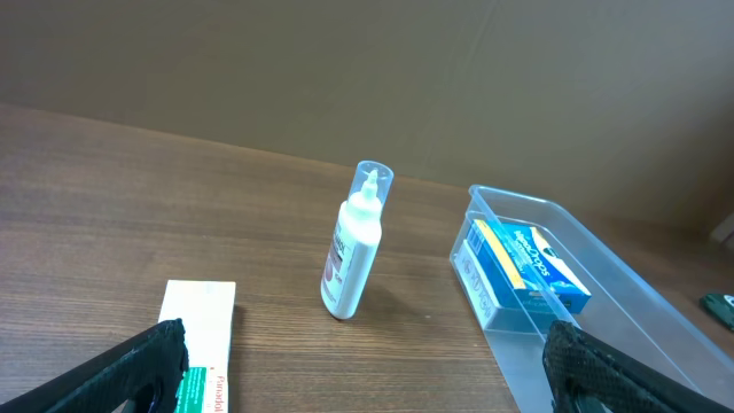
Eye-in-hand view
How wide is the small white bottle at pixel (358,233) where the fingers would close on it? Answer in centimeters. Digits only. 4
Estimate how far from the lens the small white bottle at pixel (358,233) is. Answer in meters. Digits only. 0.29
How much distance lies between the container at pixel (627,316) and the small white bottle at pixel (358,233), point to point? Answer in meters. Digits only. 0.27
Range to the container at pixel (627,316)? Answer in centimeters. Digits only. 35
